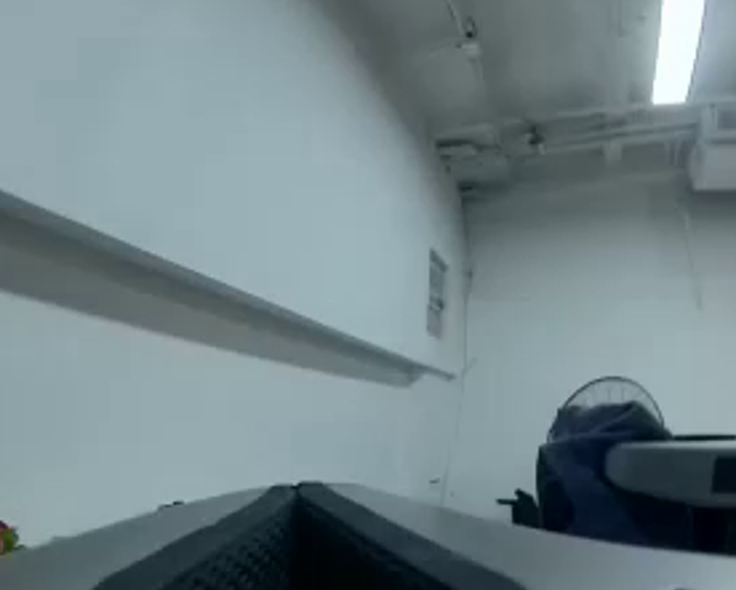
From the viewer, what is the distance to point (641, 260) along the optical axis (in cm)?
284.8

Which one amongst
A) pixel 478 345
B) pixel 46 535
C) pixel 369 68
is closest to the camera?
pixel 46 535

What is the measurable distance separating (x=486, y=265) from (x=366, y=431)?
1.904 m

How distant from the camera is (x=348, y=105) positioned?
5.538ft

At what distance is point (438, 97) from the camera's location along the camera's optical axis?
2492 mm

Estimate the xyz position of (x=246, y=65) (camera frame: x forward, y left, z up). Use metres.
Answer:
(1.108, 0.358, 0.722)

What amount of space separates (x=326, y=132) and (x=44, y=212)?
1131mm

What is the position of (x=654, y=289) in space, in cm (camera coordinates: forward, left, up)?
(275.2, -212.3, 3.4)

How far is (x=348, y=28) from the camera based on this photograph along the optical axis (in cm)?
173.6

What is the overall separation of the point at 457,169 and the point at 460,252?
66.6 cm

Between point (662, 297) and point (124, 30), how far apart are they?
11.230ft

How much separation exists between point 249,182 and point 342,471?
4.706 feet

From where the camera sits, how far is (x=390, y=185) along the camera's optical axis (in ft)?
6.767

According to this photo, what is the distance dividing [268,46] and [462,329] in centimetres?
256.5

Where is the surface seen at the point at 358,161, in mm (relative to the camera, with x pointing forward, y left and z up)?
(1755, 32, 598)

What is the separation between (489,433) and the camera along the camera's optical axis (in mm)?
3000

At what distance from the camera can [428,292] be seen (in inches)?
100.26

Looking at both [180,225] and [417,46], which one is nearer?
[180,225]

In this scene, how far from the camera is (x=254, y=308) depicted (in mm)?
1301

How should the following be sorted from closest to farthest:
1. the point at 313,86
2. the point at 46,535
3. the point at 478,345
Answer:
the point at 46,535 → the point at 313,86 → the point at 478,345

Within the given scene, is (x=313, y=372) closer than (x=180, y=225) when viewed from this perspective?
No

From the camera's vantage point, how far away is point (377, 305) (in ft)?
6.124

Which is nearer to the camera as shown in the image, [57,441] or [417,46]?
[57,441]
